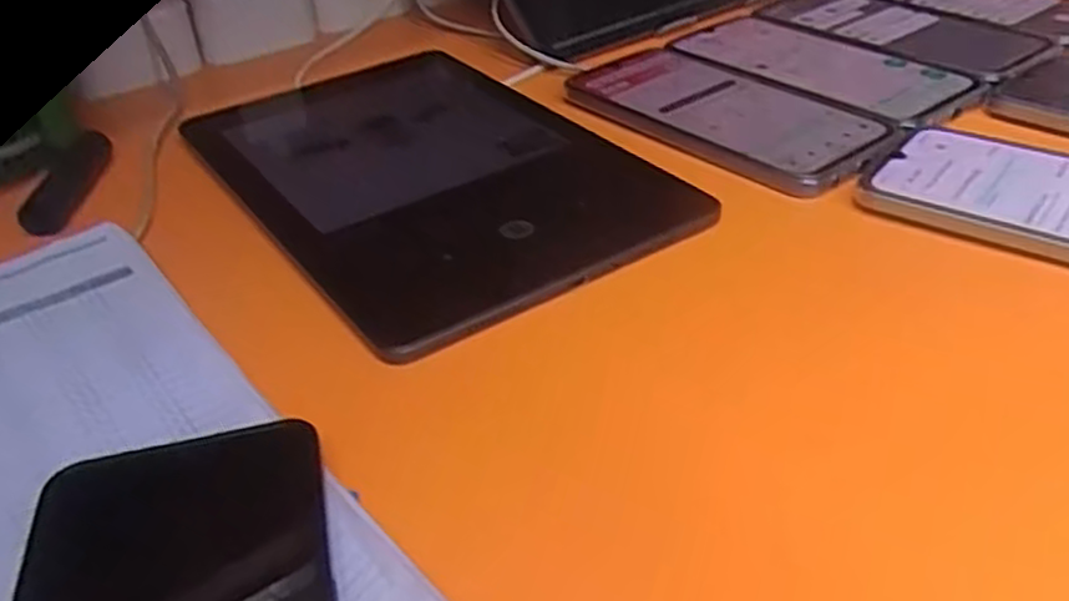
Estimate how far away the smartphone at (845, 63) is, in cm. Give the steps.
Edge pixels: (693, 33), (961, 108)
Real size parallel to the image plane ≈ 15.7 cm
Size in the image = sqrt((961 - 693)^2 + (108 - 33)^2) = 278 px
Focal length ≈ 880 px
Depth = focal length * real size / size in the image = 880 * 15.7 / 278 = 49.7 cm
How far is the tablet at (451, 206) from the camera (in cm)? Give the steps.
Edge pixels: (181, 127), (720, 209)
Real size parallel to the image plane ≈ 25.7 cm
Size in the image = sqrt((720 - 181)^2 + (209 - 127)^2) = 545 px
Depth = focal length * real size / size in the image = 880 * 25.7 / 545 = 41.5 cm
